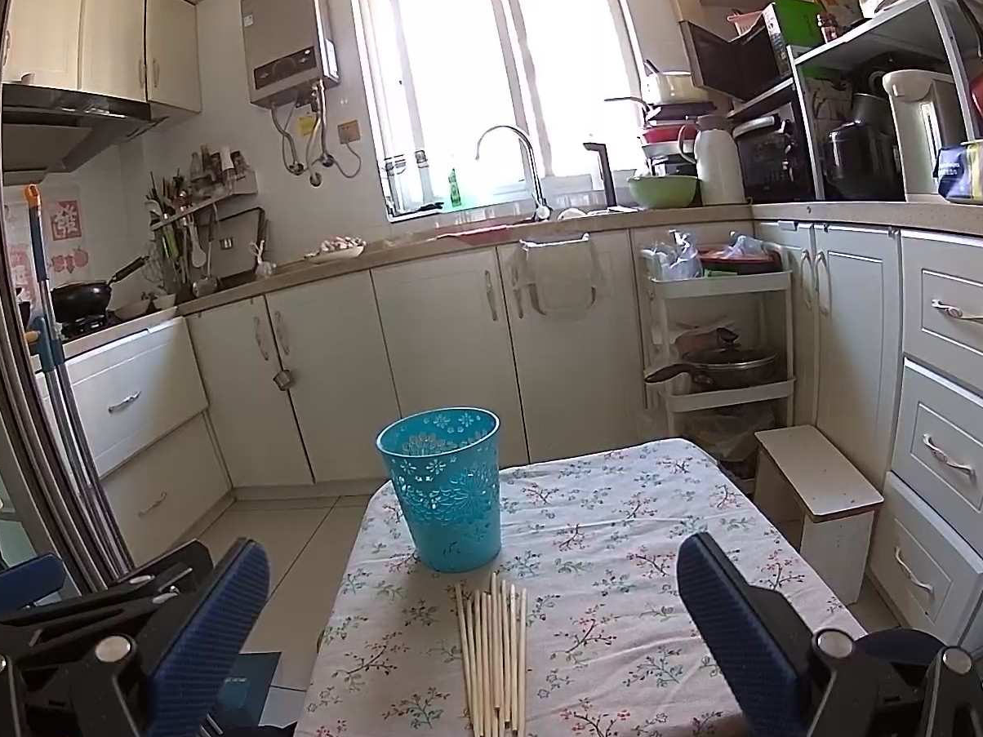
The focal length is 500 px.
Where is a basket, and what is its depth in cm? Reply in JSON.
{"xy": [439, 458], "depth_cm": 48.9}
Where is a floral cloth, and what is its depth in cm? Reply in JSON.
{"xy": [629, 700], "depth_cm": 33.1}
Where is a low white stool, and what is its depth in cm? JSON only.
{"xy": [811, 490], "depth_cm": 79.4}
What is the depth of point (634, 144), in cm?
166.8
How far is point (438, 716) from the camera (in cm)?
35.3
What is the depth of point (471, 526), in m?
0.532
